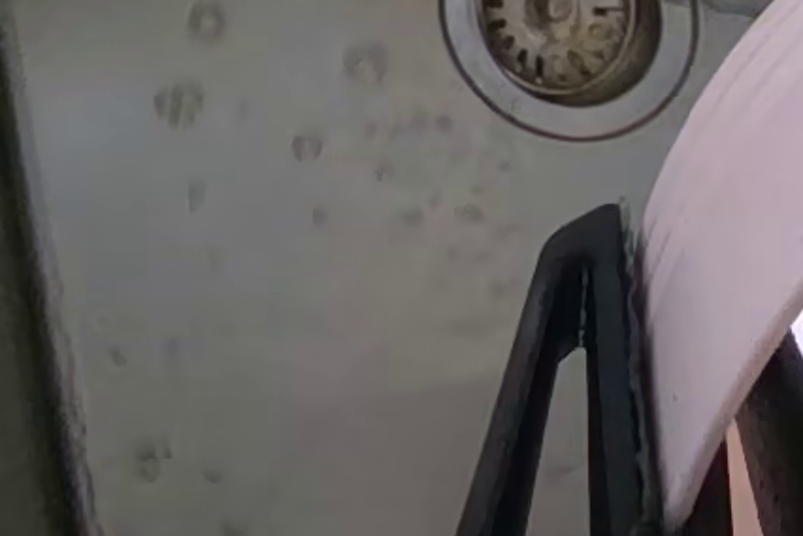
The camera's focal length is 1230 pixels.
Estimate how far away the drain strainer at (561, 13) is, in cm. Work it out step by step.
Physical size: about 11.3 cm
Endpoints: (443, 13), (692, 13)
Apparent size = 692 - 443 = 249 px
Distance from the camera = focal length * physical size / apparent size = 1230 * 11.3 / 249 = 55.8 cm
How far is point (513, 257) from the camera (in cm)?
51.8
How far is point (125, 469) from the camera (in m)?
0.47
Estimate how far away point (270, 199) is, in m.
0.50
